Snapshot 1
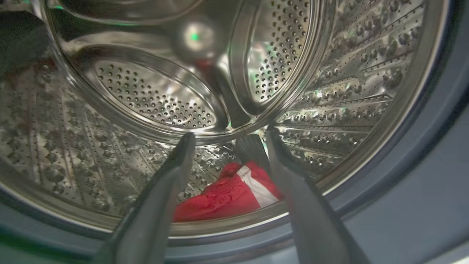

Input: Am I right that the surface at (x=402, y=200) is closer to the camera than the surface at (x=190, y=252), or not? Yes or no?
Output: Yes.
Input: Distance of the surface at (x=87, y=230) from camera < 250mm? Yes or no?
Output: Yes.
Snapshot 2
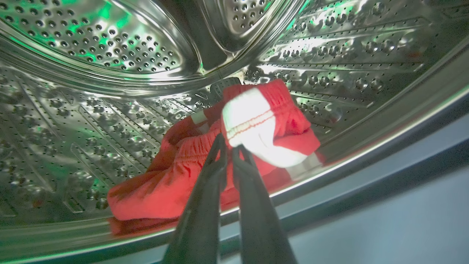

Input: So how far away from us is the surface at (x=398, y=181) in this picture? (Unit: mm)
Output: 122mm.
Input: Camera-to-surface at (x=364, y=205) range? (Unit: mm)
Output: 131mm.
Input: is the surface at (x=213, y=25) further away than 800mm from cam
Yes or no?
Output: No.
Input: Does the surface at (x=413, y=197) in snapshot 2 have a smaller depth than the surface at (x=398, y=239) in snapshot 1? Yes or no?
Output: Yes.
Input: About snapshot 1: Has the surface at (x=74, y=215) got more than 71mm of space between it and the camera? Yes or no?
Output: Yes.
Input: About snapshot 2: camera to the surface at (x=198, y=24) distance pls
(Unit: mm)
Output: 321mm.
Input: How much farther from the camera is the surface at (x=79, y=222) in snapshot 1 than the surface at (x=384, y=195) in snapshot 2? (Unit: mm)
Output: 25mm.
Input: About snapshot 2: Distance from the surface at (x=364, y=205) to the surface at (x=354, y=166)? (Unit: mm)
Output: 29mm.
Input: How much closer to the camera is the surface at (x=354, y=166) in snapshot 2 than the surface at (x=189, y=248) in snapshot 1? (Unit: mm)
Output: 58mm.
